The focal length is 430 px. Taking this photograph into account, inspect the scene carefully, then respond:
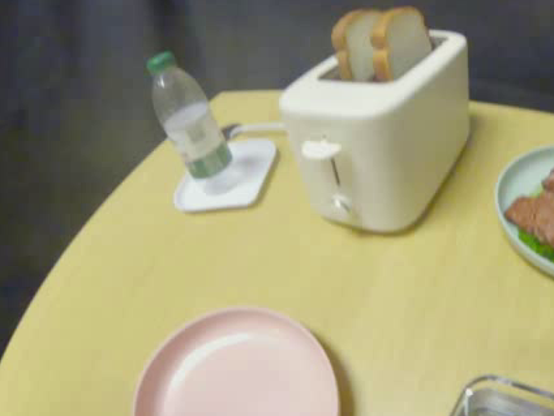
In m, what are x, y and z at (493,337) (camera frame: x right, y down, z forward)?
(0.184, 0.128, 0.319)

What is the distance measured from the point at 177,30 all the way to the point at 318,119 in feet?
2.595

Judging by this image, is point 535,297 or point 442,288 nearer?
point 535,297

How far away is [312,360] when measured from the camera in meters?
0.361

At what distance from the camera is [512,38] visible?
0.551 metres

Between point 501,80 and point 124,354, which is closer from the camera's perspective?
point 124,354

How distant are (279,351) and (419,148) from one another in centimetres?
25.8

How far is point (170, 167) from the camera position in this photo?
760mm

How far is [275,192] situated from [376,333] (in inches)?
11.08

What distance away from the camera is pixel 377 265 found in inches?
16.92

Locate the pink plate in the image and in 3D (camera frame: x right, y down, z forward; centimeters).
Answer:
(235, 407), at (-5.3, 20.1, 36.0)

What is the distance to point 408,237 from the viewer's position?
0.442 metres

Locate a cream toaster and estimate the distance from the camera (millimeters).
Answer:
[378, 140], 360 millimeters

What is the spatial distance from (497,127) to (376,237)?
27.8 cm

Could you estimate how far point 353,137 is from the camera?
36.5 centimetres

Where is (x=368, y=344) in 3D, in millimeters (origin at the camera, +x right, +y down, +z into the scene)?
(79, 142, 363)

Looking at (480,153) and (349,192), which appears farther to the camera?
(480,153)

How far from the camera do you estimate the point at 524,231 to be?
368 mm

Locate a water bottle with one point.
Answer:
[192,124]

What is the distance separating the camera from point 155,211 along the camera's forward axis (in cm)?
66.5
